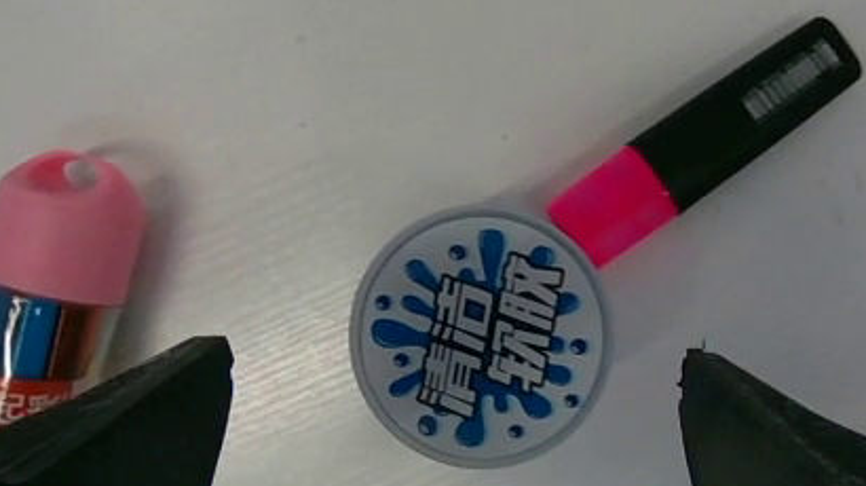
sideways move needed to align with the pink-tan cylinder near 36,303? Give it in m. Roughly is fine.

0.12 meters left

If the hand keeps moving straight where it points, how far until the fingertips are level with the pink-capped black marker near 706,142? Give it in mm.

107 millimeters

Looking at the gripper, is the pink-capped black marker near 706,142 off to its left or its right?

right

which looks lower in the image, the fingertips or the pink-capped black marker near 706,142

the fingertips

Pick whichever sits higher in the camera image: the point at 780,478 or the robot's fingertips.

the robot's fingertips

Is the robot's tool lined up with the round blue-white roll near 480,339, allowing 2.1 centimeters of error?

no

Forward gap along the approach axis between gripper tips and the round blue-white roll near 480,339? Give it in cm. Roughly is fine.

3 centimeters

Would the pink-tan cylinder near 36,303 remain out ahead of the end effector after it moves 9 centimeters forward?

no

